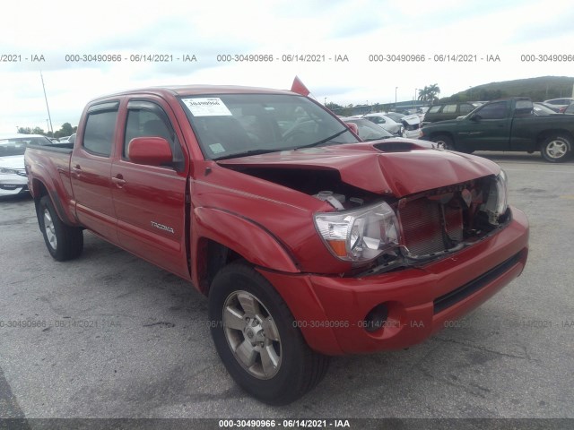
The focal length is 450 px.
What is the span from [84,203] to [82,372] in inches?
76.7

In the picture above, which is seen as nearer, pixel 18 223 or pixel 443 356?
pixel 443 356

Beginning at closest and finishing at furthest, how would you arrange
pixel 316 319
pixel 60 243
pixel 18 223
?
pixel 316 319
pixel 60 243
pixel 18 223

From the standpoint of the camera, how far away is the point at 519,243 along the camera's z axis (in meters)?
2.78

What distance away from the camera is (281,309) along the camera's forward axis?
2.23 metres

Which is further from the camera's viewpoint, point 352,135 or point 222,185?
point 352,135

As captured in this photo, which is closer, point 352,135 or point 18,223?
point 352,135

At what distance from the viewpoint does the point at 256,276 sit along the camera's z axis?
7.55 feet

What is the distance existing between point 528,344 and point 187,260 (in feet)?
7.59

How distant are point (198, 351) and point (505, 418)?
1.91m

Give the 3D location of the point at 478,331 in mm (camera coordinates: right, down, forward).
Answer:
(1344, 822, 3158)

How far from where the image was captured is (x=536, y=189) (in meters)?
7.96

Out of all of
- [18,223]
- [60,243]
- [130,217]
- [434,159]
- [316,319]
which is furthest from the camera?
[18,223]

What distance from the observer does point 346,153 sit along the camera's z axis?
2.61 metres

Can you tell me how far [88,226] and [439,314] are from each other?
3.52 metres

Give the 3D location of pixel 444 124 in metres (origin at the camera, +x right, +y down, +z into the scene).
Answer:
(4.46, -2.58, 12.76)

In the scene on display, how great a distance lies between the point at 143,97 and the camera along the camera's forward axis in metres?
3.55

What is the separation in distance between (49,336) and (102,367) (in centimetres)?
77

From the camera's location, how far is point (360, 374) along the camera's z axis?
9.10ft

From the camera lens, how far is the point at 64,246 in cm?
509

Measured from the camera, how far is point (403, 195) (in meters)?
2.26

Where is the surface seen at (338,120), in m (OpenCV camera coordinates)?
(0.47, -0.85, 4.06)

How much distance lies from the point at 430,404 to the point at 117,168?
288 cm
